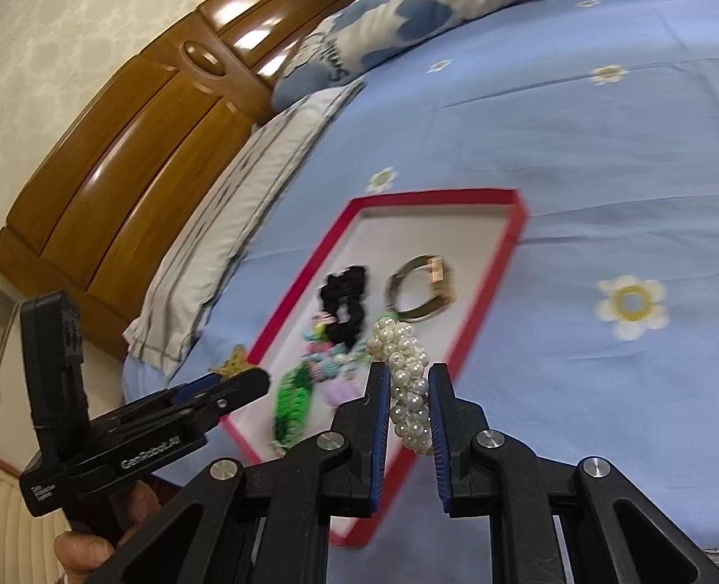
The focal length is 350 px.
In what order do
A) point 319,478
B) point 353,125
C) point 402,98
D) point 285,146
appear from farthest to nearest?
point 285,146
point 353,125
point 402,98
point 319,478

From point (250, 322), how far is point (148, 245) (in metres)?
0.602

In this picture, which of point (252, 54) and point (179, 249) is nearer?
point (179, 249)

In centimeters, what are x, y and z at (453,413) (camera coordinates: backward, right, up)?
(-8.3, 2.3, -3.1)

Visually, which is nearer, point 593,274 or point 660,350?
point 660,350

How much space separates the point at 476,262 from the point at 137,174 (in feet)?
3.116

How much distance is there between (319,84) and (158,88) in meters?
0.514

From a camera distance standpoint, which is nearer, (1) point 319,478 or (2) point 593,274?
(1) point 319,478

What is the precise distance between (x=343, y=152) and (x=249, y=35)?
86.2cm

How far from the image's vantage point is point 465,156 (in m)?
0.351

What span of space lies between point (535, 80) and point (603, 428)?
407 mm

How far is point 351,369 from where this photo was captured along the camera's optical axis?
28.4 centimetres

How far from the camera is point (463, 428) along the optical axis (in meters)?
0.078

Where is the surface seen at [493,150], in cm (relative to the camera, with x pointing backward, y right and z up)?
(-32.6, 13.7, 14.8)

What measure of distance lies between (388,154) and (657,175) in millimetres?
350

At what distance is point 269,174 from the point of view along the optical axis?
2.147 ft

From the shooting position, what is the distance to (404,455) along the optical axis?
7.63 inches

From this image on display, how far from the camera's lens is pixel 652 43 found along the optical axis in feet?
0.767

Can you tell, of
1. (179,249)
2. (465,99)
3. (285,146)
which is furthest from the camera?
(179,249)

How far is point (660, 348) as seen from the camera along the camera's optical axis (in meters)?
0.139

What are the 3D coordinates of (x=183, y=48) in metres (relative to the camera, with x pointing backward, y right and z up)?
(-0.830, -0.607, 0.769)

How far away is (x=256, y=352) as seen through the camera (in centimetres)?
34.9

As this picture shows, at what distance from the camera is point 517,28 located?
453 millimetres
